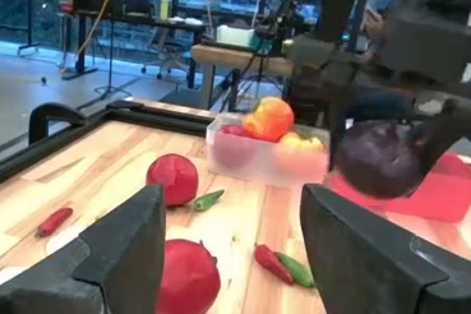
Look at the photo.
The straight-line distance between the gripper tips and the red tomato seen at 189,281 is twenty-two centimetres.
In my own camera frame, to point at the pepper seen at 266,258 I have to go down.
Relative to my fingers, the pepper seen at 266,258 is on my right.
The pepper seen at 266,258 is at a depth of forty-two centimetres.
